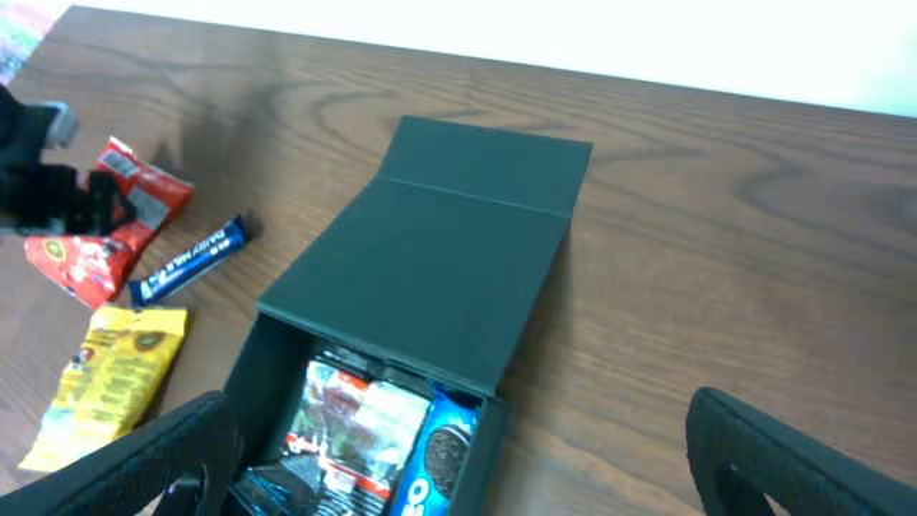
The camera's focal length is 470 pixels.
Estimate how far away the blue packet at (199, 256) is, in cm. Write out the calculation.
Actual size ≈ 13.9 cm
Endpoints: (132, 299), (244, 229)
Size in the image = sqrt((244 - 132)^2 + (299 - 229)^2) = 132 px
Depth = focal length * actual size / size in the image = 470 * 13.9 / 132 = 49.5 cm
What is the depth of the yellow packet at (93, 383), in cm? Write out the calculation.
Actual size ≈ 8.6 cm
Endpoints: (64, 368), (144, 411)
Size in the image = sqrt((144 - 64)^2 + (411 - 368)^2) = 91 px
Depth = focal length * actual size / size in the image = 470 * 8.6 / 91 = 44.4 cm
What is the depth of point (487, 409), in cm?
30.3
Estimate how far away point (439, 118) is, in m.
0.487
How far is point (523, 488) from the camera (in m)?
0.341
